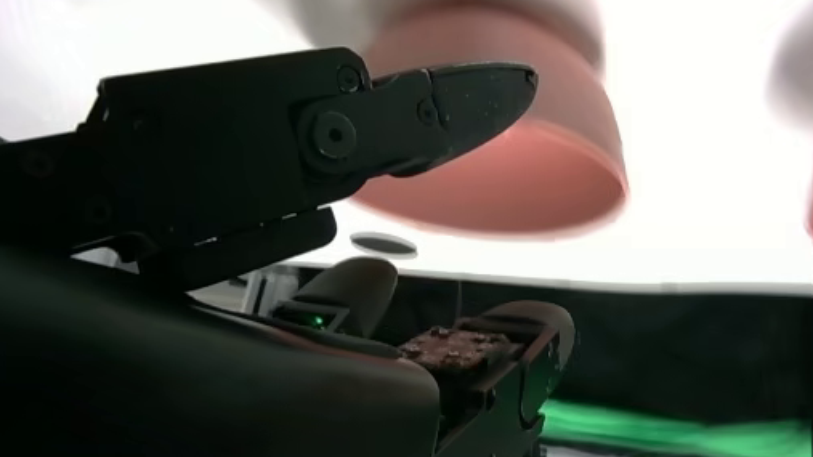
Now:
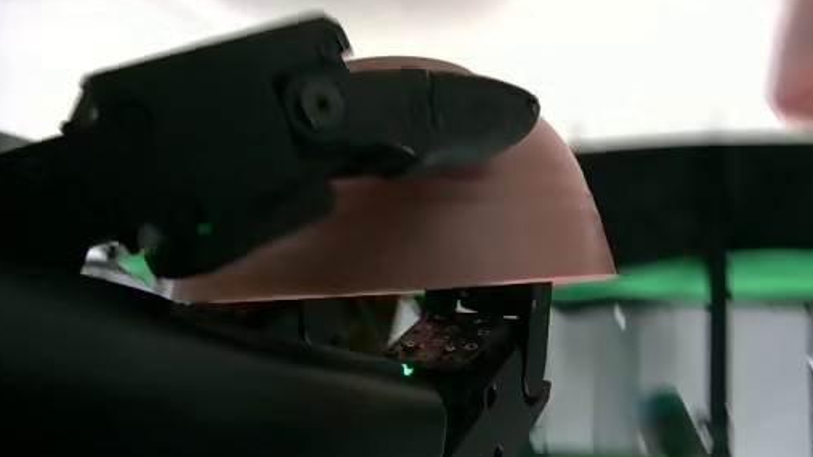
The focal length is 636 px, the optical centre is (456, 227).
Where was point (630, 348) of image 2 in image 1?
out of view
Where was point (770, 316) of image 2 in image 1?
out of view
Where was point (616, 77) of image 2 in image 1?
[700, 220]
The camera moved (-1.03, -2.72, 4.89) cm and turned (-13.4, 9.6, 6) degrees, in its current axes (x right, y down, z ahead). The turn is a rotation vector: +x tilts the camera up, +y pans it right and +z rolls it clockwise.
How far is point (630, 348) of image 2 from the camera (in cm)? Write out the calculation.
Match in image 1: out of view, so can't triangulate
Depth ≈ 146.6 cm
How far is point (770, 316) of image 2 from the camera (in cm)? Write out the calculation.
Match in image 1: out of view, so can't triangulate
Depth ≈ 164.6 cm
